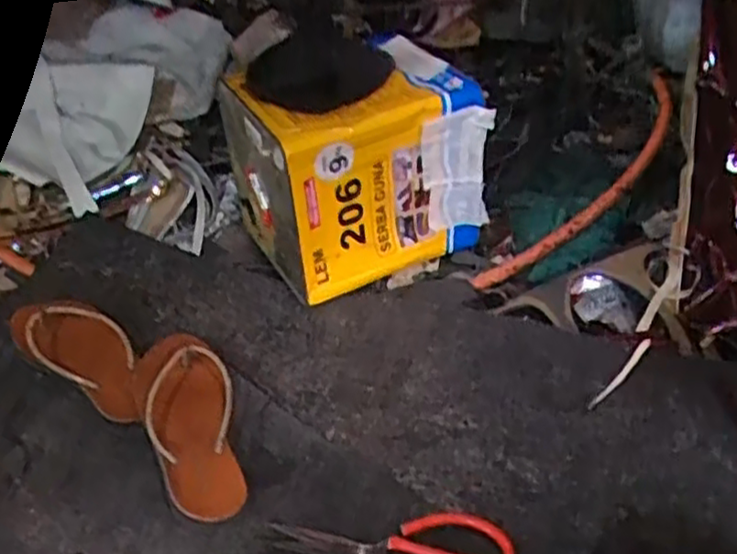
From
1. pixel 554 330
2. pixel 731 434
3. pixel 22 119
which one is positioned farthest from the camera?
pixel 22 119

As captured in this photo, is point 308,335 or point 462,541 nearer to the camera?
point 462,541

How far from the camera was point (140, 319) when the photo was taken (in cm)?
87.2

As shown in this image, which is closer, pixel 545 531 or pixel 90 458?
pixel 545 531

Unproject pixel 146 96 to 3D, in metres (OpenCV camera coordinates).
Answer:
(-0.316, -0.256, 1.045)

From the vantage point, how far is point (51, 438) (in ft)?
2.466

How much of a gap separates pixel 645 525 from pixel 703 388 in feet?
0.571

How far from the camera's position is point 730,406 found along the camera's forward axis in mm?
744

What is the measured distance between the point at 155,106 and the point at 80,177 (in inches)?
6.44

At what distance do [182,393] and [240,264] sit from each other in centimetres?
24.3

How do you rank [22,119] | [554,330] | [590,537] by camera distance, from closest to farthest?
[590,537], [554,330], [22,119]

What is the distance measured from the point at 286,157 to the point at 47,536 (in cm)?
42.2

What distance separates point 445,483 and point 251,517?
18.5 centimetres

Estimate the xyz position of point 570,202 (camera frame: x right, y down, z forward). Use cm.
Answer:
(27.7, -10.2, 100.5)

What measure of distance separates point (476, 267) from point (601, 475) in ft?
1.050

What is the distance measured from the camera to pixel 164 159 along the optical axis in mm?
1033

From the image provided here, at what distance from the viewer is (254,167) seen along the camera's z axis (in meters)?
0.854

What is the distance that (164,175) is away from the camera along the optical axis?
3.335 ft

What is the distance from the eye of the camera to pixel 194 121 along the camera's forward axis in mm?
1080

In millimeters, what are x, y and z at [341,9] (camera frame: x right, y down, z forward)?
(-37, -368, 1012)

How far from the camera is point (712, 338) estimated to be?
813mm

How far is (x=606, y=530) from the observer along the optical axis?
65.4cm

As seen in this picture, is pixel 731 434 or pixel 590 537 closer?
pixel 590 537
